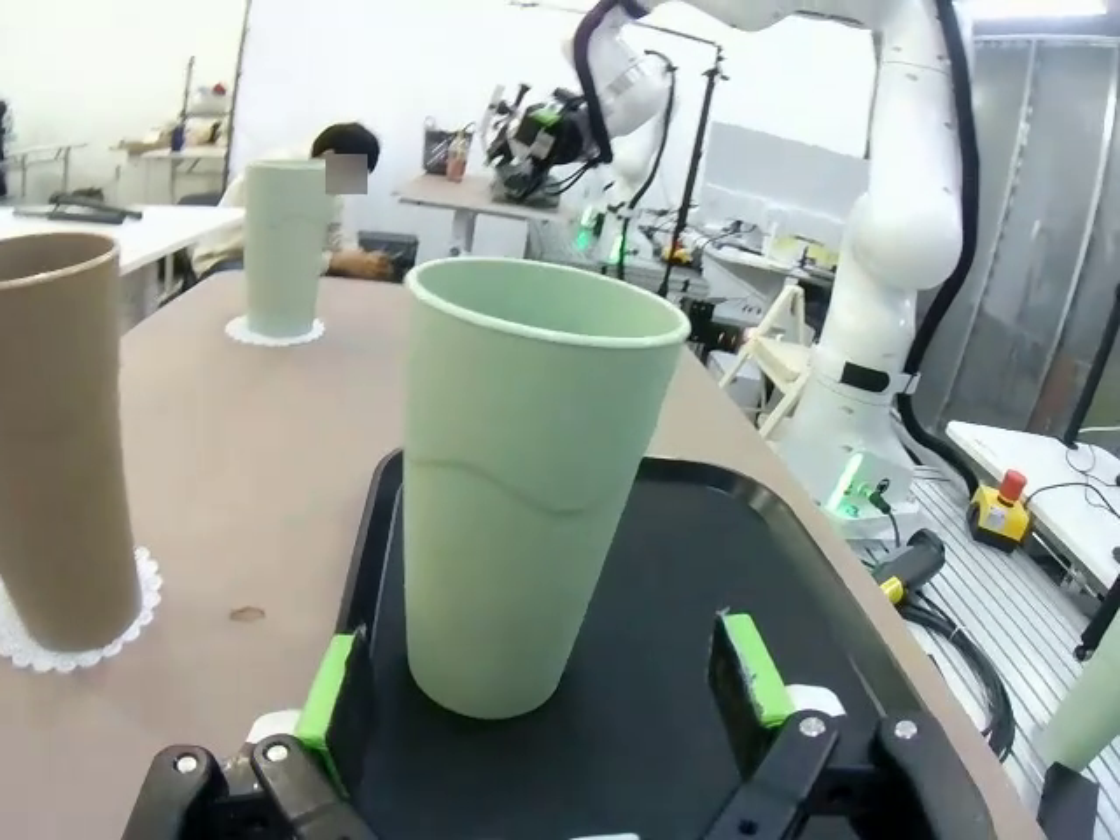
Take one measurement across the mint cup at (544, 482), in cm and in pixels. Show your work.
True size ≈ 16.8 cm
Opposite edges: (541, 703), (548, 264)
Size in the image = √((548 - 541)² + (703 - 264)²) = 439 px
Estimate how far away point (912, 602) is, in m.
0.571
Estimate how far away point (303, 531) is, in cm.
31.2
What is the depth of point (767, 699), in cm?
10.4
